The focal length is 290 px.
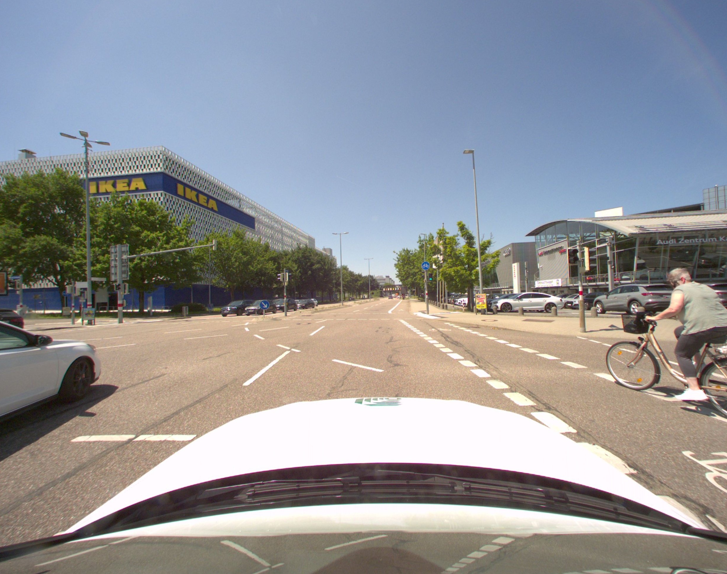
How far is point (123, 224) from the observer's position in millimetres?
36654

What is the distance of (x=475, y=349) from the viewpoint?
7313 millimetres

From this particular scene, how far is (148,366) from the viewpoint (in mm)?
6611

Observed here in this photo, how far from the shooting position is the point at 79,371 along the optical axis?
4.45 m

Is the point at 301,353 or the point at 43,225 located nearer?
the point at 301,353

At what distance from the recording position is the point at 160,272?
3604 centimetres

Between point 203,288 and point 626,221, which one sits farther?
point 203,288

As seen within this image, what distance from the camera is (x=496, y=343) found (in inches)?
320

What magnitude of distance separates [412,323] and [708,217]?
1463 inches

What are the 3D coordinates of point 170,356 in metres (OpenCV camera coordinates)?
(-5.05, 1.79, 7.69)

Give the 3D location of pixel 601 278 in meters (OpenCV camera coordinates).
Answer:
(26.01, -0.96, 30.21)

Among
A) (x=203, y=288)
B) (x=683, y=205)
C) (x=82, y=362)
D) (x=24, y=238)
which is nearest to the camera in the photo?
(x=82, y=362)

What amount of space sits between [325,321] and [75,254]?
35.4 meters

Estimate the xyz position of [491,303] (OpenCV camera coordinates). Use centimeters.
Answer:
(911, 119, 1992)

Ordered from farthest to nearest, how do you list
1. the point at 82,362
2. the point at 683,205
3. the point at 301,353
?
the point at 683,205 → the point at 301,353 → the point at 82,362

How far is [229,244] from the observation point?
44.8 metres

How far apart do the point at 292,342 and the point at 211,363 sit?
298 centimetres

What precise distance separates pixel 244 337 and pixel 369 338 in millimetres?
4807

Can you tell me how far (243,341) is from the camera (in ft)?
32.8

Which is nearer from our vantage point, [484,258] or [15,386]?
[15,386]

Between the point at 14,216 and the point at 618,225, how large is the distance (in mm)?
72944

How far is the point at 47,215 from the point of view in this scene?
3723 centimetres

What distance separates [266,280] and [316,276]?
22.9m
